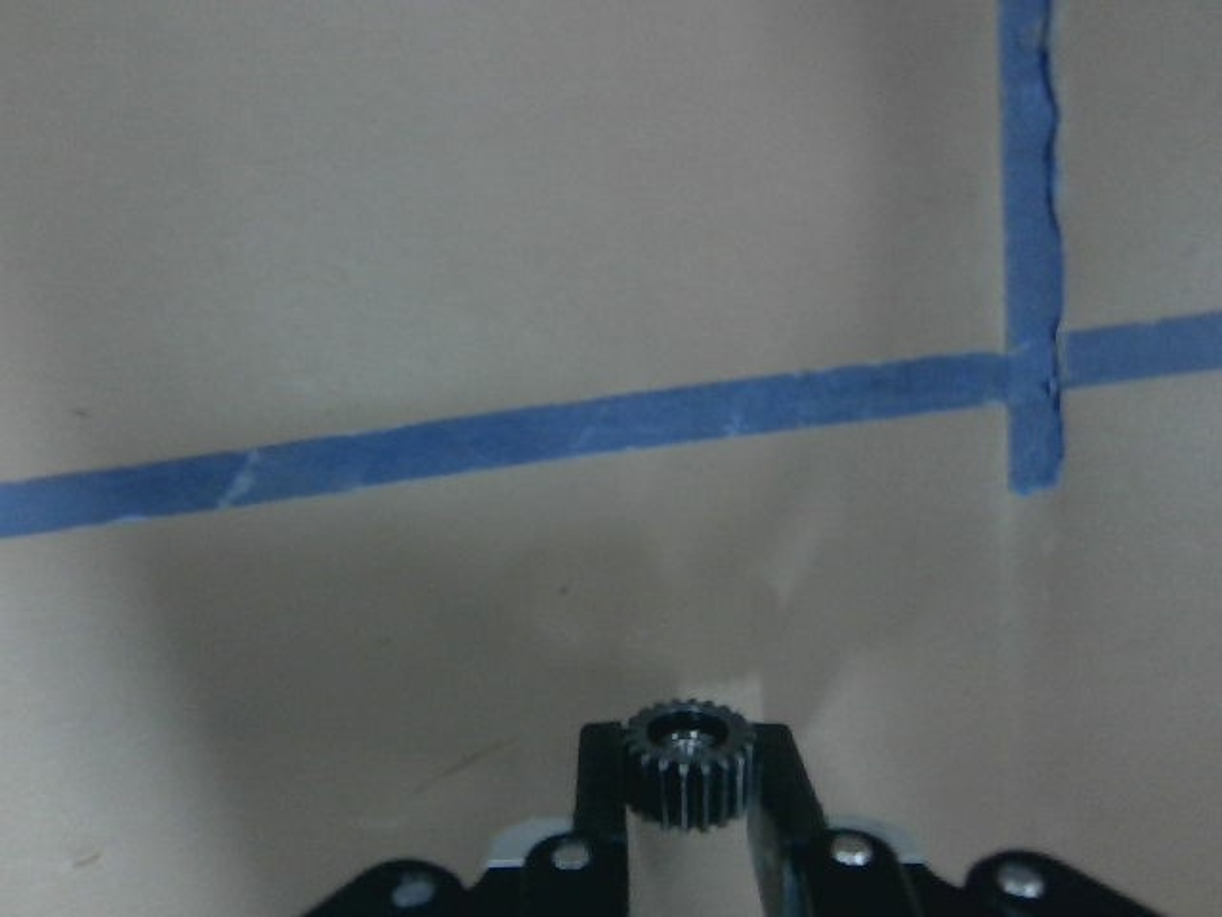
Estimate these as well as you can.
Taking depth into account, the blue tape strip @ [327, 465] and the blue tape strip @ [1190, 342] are 15.1 cm apart.
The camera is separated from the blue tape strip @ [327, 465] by 15.6 cm.
